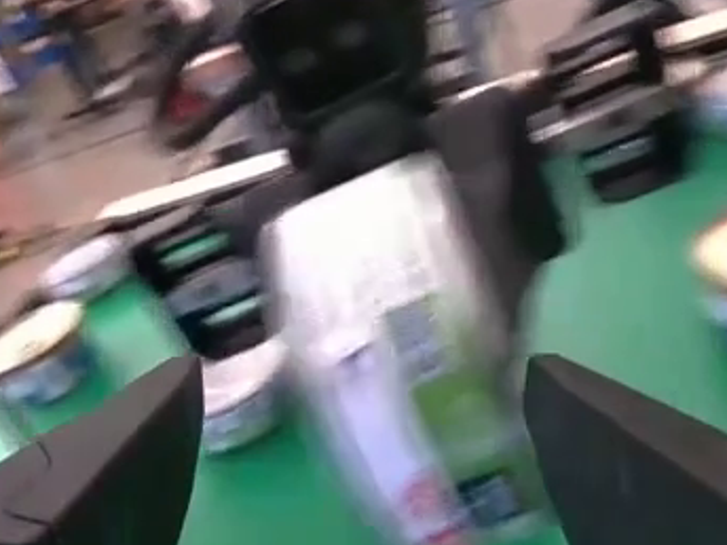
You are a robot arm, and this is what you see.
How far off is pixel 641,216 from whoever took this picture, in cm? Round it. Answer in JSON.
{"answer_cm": 46}
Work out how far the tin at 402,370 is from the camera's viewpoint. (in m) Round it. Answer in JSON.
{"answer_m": 0.12}
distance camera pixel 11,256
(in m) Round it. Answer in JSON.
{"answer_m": 3.64}
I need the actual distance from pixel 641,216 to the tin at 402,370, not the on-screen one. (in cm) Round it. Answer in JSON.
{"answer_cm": 39}
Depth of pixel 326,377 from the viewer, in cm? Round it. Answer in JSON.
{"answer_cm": 12}
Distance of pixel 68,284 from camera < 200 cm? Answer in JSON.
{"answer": true}
